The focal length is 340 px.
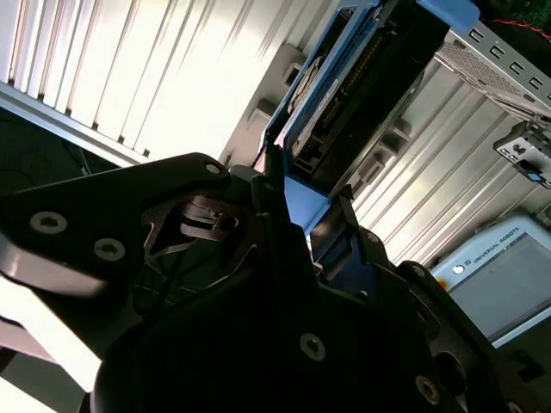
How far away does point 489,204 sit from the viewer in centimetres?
51.8

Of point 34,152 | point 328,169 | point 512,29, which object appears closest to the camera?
point 328,169

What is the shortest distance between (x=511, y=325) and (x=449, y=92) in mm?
440

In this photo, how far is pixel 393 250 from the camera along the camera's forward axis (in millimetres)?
568

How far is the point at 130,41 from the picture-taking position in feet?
1.401

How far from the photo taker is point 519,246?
51.6 centimetres

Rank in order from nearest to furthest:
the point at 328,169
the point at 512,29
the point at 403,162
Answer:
the point at 328,169 < the point at 512,29 < the point at 403,162

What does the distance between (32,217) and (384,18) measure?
123 mm

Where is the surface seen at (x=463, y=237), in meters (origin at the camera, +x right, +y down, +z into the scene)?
(0.307, 0.053, 0.549)

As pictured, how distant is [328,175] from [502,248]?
503 mm

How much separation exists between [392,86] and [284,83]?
0.957ft

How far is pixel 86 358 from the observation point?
0.061 metres

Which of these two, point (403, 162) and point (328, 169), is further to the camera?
point (403, 162)

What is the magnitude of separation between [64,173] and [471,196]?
1505 millimetres

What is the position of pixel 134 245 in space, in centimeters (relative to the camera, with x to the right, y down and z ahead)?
(-2.9, 0.9, 7.1)

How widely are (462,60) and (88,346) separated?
379 millimetres

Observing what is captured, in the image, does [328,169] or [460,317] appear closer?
[460,317]

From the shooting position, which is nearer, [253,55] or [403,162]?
[253,55]

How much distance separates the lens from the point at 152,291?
1.656 meters

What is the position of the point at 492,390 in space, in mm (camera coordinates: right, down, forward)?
(54, 46, 84)

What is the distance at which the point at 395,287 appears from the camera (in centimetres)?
9.6

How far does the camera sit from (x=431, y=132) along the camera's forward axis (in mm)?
468

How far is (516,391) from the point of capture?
0.279 ft
